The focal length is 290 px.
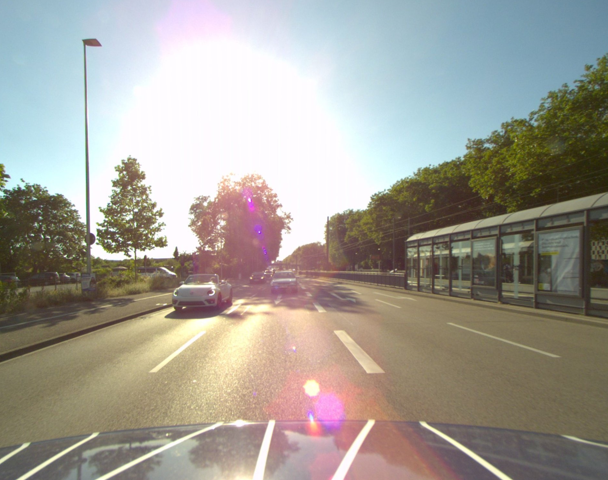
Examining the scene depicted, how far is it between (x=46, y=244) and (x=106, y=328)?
44902 mm

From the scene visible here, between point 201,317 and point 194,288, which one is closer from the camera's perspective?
point 201,317

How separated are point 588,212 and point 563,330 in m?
3.12

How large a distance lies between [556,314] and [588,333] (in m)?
1.69

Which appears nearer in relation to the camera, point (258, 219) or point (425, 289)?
point (425, 289)

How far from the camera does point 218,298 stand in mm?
11050

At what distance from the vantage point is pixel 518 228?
10371mm

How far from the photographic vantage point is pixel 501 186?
31.9 metres

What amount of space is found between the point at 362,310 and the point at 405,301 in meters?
3.75

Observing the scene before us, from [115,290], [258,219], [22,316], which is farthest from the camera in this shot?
[258,219]

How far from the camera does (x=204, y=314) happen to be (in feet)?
34.8

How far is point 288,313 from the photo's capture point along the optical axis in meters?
10.7

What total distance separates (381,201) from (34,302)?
52.9 m

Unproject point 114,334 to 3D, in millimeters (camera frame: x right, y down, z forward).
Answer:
(-5096, 2520, 7105)

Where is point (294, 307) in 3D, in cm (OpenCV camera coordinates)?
(-47, 294, 1253)

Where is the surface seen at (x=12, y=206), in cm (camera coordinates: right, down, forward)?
(-4236, -498, 3898)

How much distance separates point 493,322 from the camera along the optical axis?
877 cm

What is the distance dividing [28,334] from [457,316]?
12.3m

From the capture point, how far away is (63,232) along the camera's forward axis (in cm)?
4156

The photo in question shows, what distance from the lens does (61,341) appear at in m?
5.96

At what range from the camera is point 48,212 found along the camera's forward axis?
133ft

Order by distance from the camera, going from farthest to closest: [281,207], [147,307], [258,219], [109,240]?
[281,207] → [258,219] → [109,240] → [147,307]

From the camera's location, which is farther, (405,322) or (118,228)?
(118,228)
